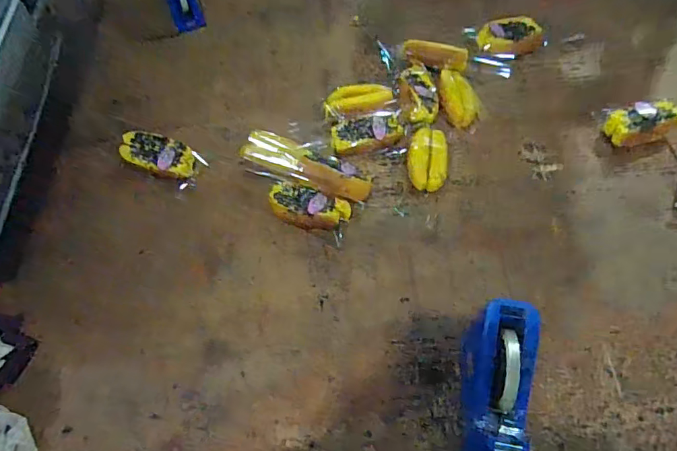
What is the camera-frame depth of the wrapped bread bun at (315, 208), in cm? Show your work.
Edges: (269, 190), (348, 222)
True size across the line of sight ~ 13.5 cm
Apparent size = sqrt((348 - 269)**2 + (222 - 190)**2) = 85 px
Focal length ~ 470 px
Distance = focal length * true size / apparent size = 470 * 13.5 / 85 = 74.6 cm
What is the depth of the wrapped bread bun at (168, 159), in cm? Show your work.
Edges: (121, 136), (197, 173)
True size across the line of sight ~ 14.5 cm
Apparent size = sqrt((197 - 121)**2 + (173 - 136)**2) = 85 px
Distance = focal length * true size / apparent size = 470 * 14.5 / 85 = 80.2 cm
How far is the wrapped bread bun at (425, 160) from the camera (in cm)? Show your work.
Edges: (429, 127), (426, 193)
True size across the line of sight ~ 11.1 cm
Apparent size = sqrt((429 - 426)**2 + (193 - 127)**2) = 66 px
Distance = focal length * true size / apparent size = 470 * 11.1 / 66 = 79.0 cm
